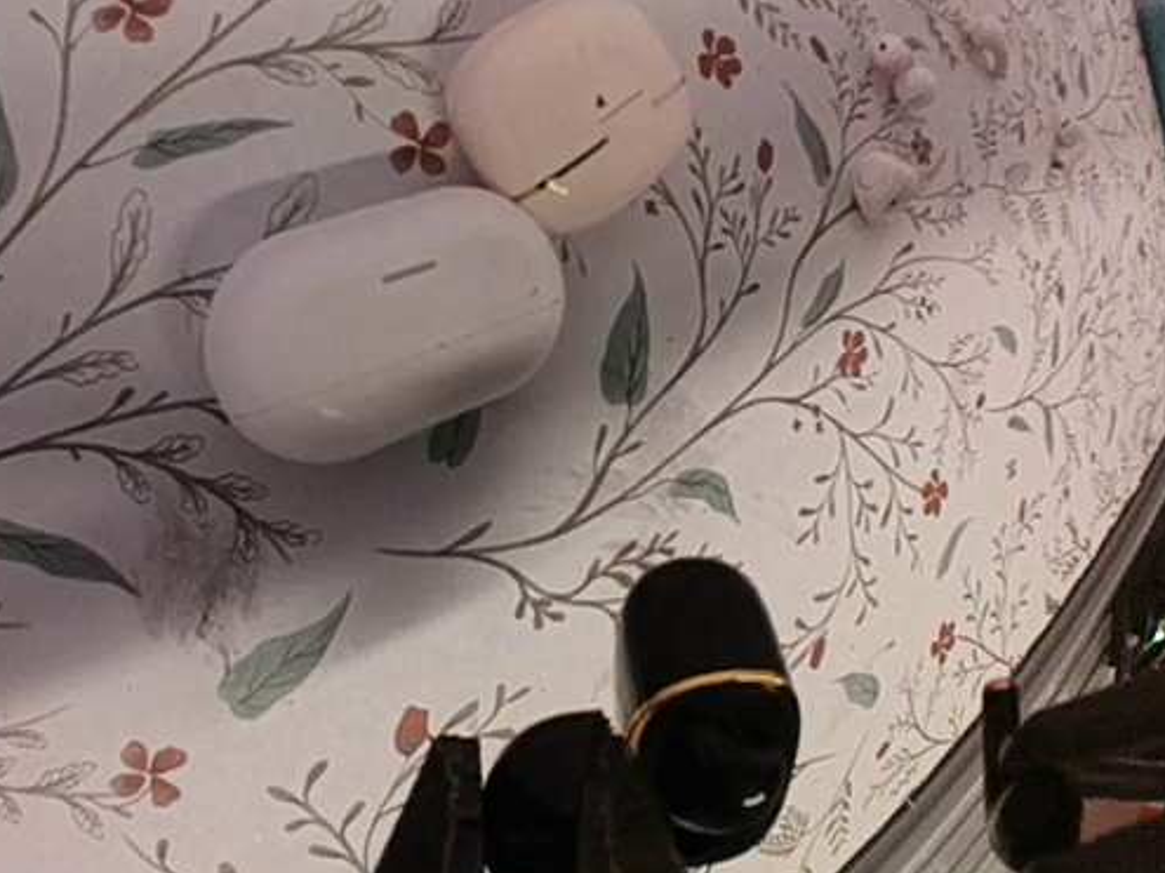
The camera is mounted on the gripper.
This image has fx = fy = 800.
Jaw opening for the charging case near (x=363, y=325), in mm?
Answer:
38 millimeters.
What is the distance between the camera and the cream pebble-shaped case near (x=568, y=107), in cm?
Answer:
14.5 centimeters.
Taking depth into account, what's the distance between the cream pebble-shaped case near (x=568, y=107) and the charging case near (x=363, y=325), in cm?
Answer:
5.8 centimeters.
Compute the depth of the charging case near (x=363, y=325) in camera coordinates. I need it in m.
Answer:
0.124 meters.
